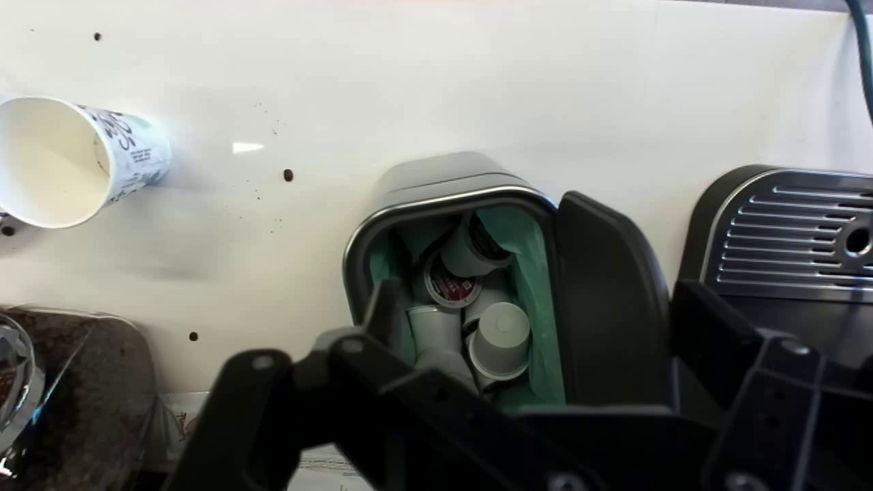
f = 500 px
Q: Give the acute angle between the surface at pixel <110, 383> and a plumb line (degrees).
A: 4°
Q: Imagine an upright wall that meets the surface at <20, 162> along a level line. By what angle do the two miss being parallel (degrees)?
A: 4°
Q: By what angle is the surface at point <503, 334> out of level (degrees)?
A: 42°
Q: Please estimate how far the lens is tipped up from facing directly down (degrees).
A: 15°
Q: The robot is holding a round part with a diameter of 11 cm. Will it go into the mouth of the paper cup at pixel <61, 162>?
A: no
